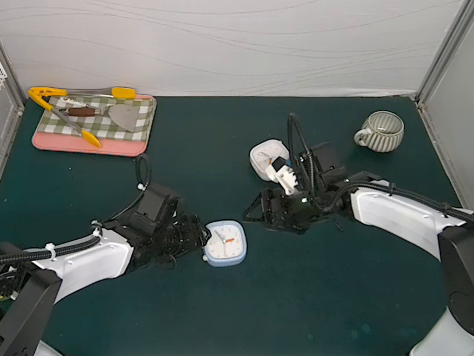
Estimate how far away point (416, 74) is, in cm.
122.0
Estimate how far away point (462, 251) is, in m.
0.481
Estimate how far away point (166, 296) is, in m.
0.873
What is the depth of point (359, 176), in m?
0.715
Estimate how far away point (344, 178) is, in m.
0.719
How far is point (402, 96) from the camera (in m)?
1.263
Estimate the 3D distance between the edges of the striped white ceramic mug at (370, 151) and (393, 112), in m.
0.130
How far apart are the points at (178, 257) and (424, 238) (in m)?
0.432
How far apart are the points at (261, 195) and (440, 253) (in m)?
0.364
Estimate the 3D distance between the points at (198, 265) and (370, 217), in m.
0.404
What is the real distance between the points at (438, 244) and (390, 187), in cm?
12.9
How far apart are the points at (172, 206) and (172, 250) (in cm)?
10.3
